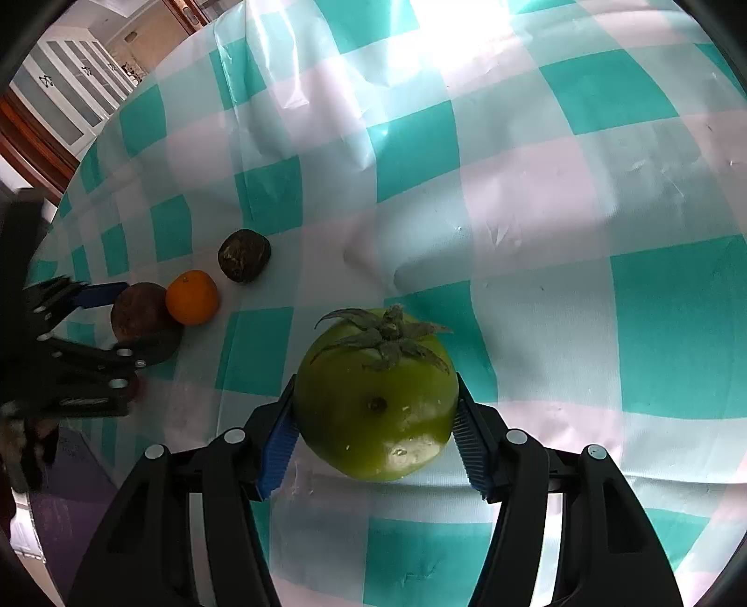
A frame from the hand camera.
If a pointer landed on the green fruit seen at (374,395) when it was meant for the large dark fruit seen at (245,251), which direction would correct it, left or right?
Left.
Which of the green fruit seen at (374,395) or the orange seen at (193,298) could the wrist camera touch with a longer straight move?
The orange.
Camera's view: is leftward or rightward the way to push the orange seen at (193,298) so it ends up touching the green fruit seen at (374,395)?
Rightward.
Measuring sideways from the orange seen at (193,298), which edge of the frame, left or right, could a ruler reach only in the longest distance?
Right.
